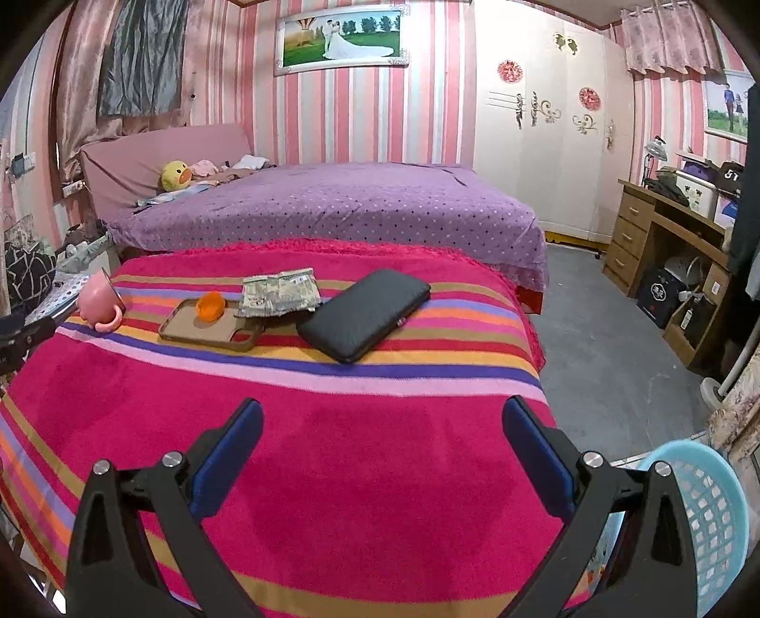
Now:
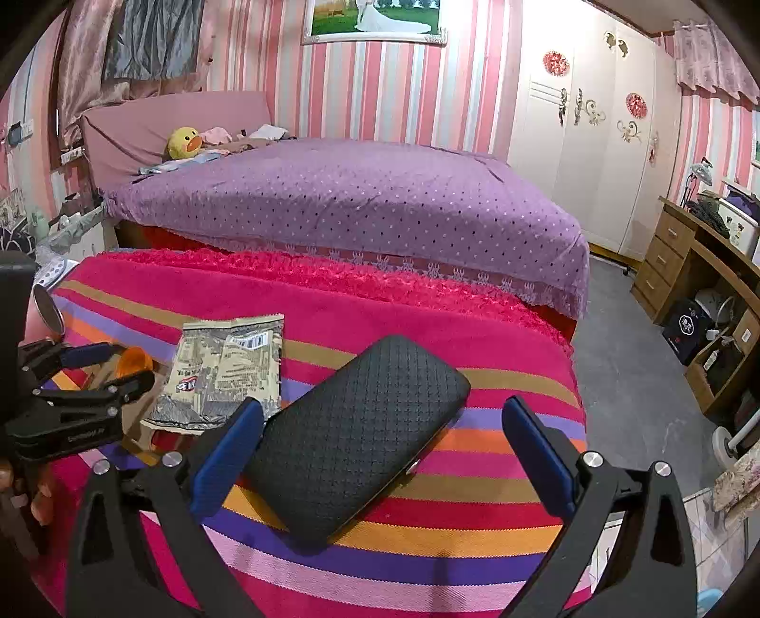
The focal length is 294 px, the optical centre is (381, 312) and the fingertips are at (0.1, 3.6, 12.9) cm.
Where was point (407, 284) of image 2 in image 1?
[388, 249]
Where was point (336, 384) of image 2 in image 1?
[351, 290]
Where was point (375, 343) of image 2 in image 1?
[370, 273]
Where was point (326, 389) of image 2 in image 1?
[345, 292]
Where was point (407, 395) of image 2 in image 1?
[393, 291]
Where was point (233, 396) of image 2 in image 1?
[292, 299]
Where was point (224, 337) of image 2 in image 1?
[277, 279]
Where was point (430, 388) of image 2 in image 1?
[406, 287]
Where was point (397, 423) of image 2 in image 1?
[389, 302]
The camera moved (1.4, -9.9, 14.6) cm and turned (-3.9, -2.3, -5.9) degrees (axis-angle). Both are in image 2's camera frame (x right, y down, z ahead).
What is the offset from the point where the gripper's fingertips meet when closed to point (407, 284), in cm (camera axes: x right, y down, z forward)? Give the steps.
In image 1: (388, 249)
Lens distortion: small
Without the rotation = (388, 249) rotated by (3.9, 2.3, 5.9) degrees = (408, 229)
Shift in y = 229 − 284 = -55 px
Pixels from centre = 229 − 312 = -83 px
Depth = (focal length × move down − pixels from centre × move ahead) ÷ shift = (294 × (-9.9) − (-83) × 14.6) ÷ (-55) = (-2910.6 − (-1211.8)) ÷ (-55) = -1698.8 ÷ (-55) = 30.9 cm
Right of the camera = (x − centre x) × depth ÷ focal length = (407 − 381) × 30.9 ÷ 294 = 2.7 cm
Down from the camera = (y − centre y) × depth ÷ focal length = (284 − 312) × 30.9 ÷ 294 = -2.9 cm
From the fingertips = (right, down, depth) − fingertips = (2.7, -2.9, 30.9) − (0.1, 3.6, 12.9) = (2.6, -6.5, 18.0) cm
Between the fingers? no
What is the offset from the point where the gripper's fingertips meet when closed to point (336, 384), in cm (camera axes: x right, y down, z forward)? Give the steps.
In image 1: (351, 290)
Lens distortion: small
Without the rotation = (351, 290) rotated by (3.9, 2.3, 5.9) degrees = (366, 267)
Shift in y = 267 − 384 = -117 px
Pixels from centre = 267 − 312 = -45 px
Depth = (focal length × move down − pixels from centre × move ahead) ÷ shift = (294 × (-9.9) − (-45) × 14.6) ÷ (-117) = (-2910.6 − (-657)) ÷ (-117) = -2253.6 ÷ (-117) = 19.3 cm
Right of the camera ≈ -3.0 cm
Down from the camera ≈ 4.9 cm
From the fingertips = (right, down, depth) − fingertips = (-3.0, 4.9, 19.3) − (0.1, 3.6, 12.9) = (-3.1, 1.3, 6.4) cm
Between the fingers? no
